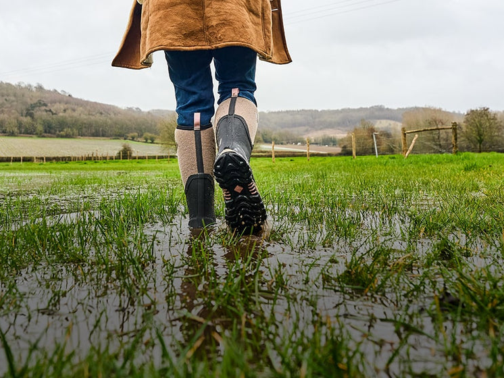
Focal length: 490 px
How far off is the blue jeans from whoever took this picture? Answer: 1.43 metres.
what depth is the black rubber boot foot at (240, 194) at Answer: 1.21 metres.
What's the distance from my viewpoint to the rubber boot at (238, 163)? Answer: 1.18 metres.
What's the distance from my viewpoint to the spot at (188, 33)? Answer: 1.35 metres.
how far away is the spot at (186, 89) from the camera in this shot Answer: 1.44 metres.
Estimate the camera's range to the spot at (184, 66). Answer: 1.43 metres.
